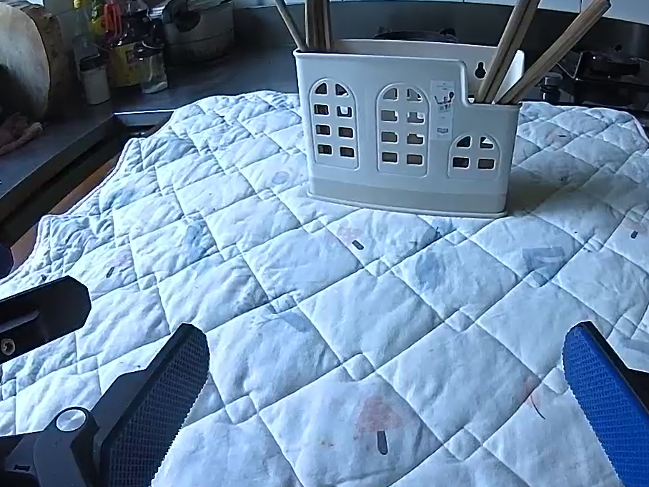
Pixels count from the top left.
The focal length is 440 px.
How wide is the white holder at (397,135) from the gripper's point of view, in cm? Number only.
18.7
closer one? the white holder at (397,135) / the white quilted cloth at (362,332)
white quilted cloth
